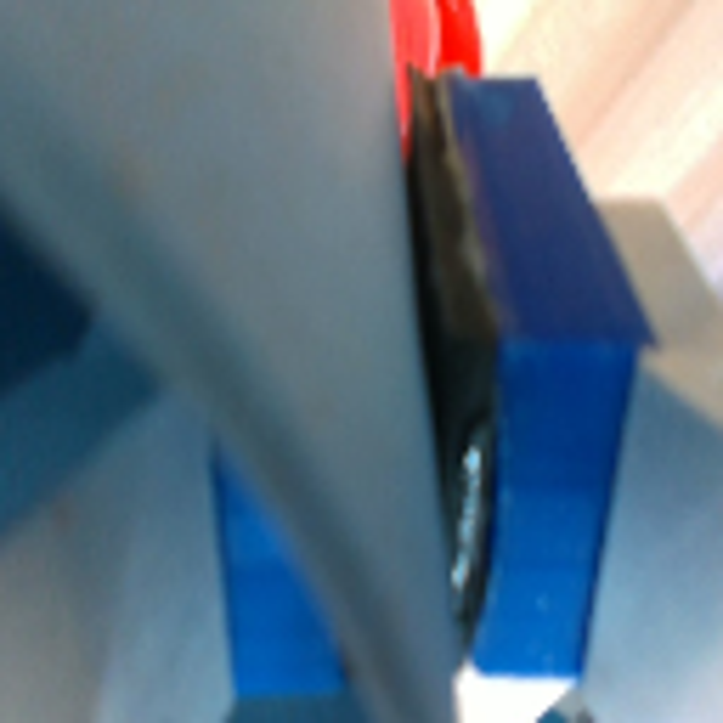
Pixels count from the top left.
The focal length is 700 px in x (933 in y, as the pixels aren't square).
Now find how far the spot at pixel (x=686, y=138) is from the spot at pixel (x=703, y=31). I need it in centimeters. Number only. 5.2
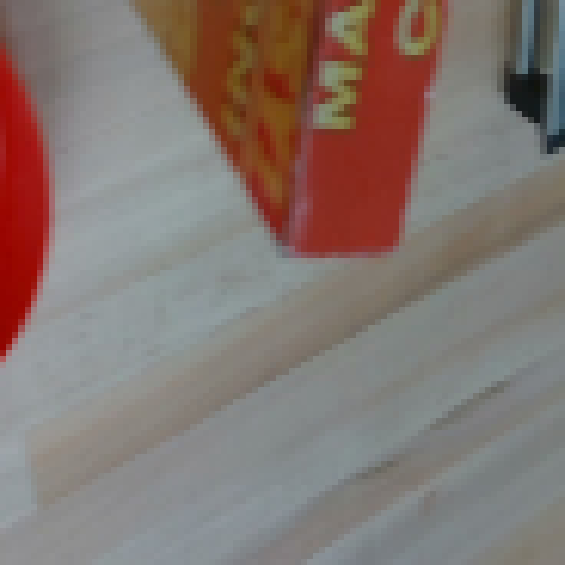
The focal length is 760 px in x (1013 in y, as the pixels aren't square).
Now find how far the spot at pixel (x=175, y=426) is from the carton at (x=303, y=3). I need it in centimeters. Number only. 24.5
